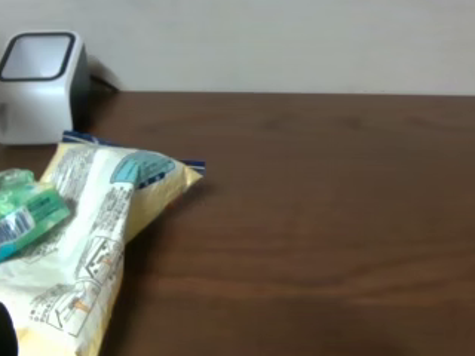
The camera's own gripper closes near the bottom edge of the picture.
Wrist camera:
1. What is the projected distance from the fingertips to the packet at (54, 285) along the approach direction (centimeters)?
14 cm
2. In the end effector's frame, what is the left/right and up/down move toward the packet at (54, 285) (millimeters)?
111 mm to the left / 102 mm down
